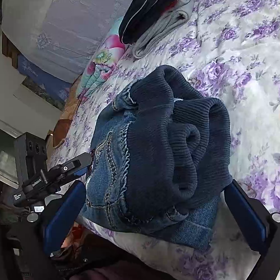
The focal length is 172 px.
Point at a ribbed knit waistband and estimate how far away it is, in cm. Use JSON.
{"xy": [181, 138], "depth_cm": 9.9}
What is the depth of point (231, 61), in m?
0.177
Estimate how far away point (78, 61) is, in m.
1.165
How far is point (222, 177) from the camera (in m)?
0.100
